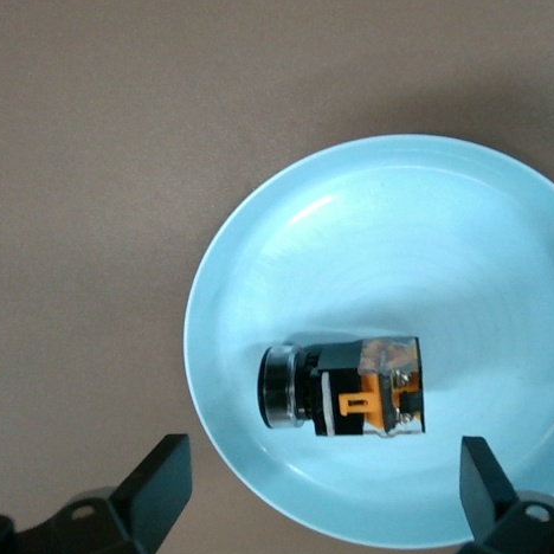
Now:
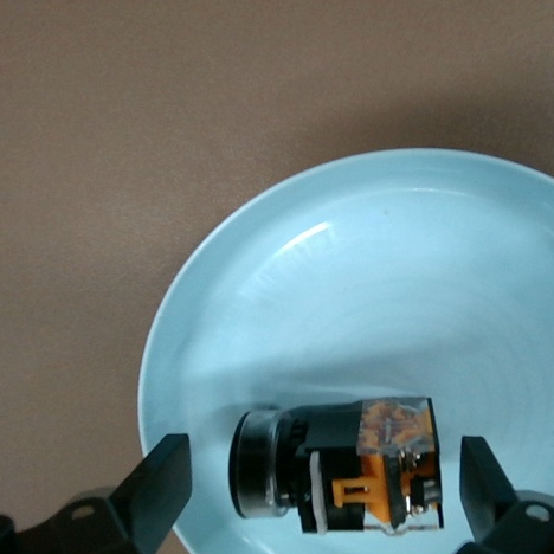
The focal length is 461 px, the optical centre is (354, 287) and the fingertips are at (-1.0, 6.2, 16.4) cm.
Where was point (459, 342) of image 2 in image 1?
[442, 292]
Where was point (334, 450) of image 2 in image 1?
[340, 370]
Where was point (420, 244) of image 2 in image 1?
[411, 212]
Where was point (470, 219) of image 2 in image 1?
[452, 192]
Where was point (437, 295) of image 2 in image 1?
[424, 254]
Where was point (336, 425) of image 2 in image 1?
[342, 352]
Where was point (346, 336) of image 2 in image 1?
[350, 286]
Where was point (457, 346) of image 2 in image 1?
[440, 295]
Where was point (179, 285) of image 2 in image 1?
[216, 245]
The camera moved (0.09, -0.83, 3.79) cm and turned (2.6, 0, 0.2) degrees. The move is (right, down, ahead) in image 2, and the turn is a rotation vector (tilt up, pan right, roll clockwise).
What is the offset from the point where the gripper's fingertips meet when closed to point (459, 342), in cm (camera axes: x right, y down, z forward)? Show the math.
In image 1: (442, 292)
Lens distortion: small
Without the rotation = (442, 292) rotated by (-2.6, 0, -0.2) degrees = (442, 313)
Parallax in y = 313 - 342 = -29 px
Pixels from centre = 313 - 287 = 26 px
Depth = (focal length * move down - pixels from centre * move ahead) / parallax = (461 * (-0.83) - 26 * 3.79) / (-29) = (-382.63 - 98.54) / (-29) = -481.17 / (-29) = 16.6 cm
Right of the camera = (x - centre x) * depth / focal length = (459 - 354) * 16.6 / 461 = 3.8 cm
Down from the camera = (y - centre y) * depth / focal length = (342 - 287) * 16.6 / 461 = 2.0 cm
From the fingertips = (right, down, depth) - fingertips = (3.8, 2.0, 16.6) - (-1.0, 6.2, 16.4) = (4.8, -4.2, 0.2) cm
Between the fingers? no
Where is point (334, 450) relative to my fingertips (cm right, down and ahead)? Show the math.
In image 1: (340, 370)
Lens distortion: small
Without the rotation = (340, 370) rotated by (-2.6, 0, -0.2) degrees = (340, 392)
Parallax in y = 392 - 450 = -58 px
Pixels from centre = 392 - 287 = 105 px
Depth = (focal length * move down - pixels from centre * move ahead) / parallax = (461 * (-0.83) - 105 * 3.79) / (-58) = (-382.63 - 397.95) / (-58) = -780.58 / (-58) = 13.5 cm
Right of the camera = (x - centre x) * depth / focal length = (334 - 354) * 13.5 / 461 = -0.6 cm
Down from the camera = (y - centre y) * depth / focal length = (450 - 287) * 13.5 / 461 = 4.8 cm
From the fingertips = (right, down, depth) - fingertips = (-0.6, 4.8, 13.5) - (-1.0, 6.2, 16.4) = (0.4, -1.4, -2.9) cm
Between the fingers? maybe
